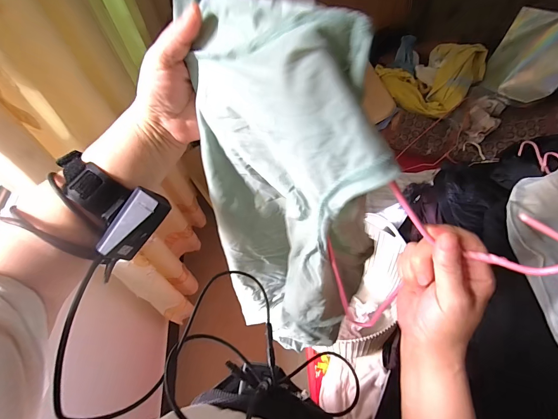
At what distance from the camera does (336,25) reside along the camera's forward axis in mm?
179

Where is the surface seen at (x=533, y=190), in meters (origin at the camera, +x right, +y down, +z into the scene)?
(0.607, -0.045, 0.699)

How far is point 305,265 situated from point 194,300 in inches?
44.59

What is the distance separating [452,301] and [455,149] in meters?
1.213

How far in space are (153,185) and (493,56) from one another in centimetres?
152.4

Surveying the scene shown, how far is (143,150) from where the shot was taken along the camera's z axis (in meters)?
0.298

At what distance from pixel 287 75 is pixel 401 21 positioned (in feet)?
4.956

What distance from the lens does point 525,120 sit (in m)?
1.182

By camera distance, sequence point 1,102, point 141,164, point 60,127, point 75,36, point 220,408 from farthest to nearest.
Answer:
point 75,36 > point 60,127 > point 1,102 > point 220,408 > point 141,164

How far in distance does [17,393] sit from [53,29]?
2.414ft

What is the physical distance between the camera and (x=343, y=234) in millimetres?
339

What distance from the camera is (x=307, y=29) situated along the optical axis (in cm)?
17.6

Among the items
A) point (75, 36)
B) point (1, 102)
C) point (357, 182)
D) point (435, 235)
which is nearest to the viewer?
point (357, 182)

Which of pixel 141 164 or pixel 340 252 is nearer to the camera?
pixel 141 164

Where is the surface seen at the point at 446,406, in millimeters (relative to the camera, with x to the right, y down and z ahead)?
(151, 176, 273)

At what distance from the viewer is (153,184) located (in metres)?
0.319

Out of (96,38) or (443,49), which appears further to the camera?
(443,49)

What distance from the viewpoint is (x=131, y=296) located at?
0.894 m

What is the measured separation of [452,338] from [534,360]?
1.813 feet

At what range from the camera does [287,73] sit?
191mm

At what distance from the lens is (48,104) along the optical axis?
0.616 meters

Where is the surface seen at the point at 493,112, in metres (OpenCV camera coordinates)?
(0.906, -0.410, 1.229)
